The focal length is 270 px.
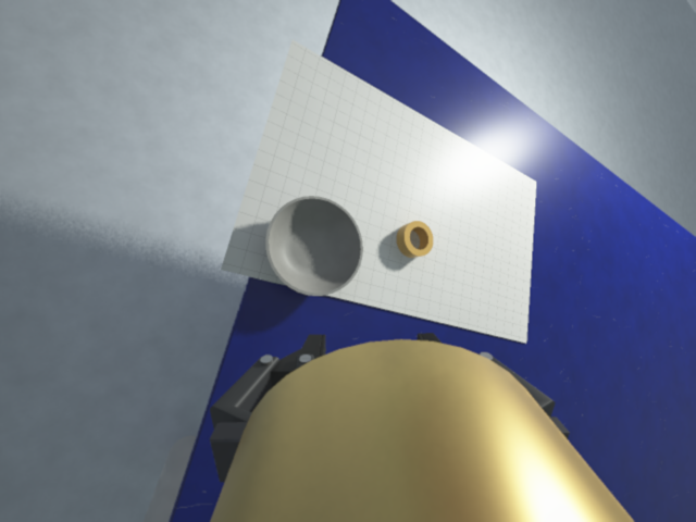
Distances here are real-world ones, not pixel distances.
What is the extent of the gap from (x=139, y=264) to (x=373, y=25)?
82.1cm

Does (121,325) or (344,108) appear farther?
(121,325)

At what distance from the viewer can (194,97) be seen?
0.89 m

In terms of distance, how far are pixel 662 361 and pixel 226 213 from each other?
1.25m

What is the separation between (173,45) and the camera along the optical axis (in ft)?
2.88

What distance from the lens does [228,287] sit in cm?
86.3

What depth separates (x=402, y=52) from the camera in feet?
1.39

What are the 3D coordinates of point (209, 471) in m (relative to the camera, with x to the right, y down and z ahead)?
(-0.133, 0.202, 0.260)

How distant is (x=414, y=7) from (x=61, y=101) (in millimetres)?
1524

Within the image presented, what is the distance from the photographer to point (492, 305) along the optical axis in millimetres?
436

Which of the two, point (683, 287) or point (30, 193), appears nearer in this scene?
point (30, 193)

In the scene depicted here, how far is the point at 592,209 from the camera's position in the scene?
600 millimetres

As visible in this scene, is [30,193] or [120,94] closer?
[30,193]

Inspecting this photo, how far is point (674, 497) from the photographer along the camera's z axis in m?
0.60

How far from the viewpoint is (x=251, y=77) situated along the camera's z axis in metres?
0.97

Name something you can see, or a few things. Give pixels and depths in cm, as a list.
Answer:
- bowl (314, 246): 32.2 cm

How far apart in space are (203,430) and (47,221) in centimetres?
82.9

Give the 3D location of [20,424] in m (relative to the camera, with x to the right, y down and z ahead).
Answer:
(-0.783, 0.391, 0.646)
